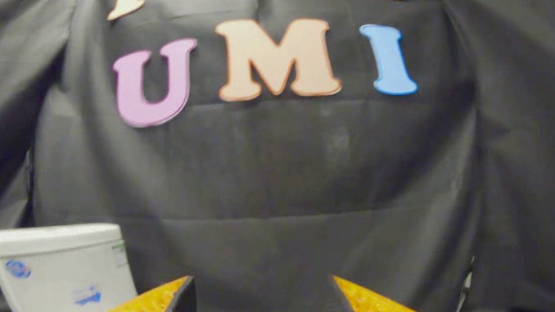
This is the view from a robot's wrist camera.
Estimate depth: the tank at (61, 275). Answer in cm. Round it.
35 cm
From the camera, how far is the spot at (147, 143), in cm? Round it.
72 cm
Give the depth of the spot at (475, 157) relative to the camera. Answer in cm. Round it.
73 cm
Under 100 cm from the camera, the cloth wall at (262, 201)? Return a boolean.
true
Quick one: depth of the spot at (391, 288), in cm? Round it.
68 cm
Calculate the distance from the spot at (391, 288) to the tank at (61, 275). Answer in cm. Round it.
88 cm
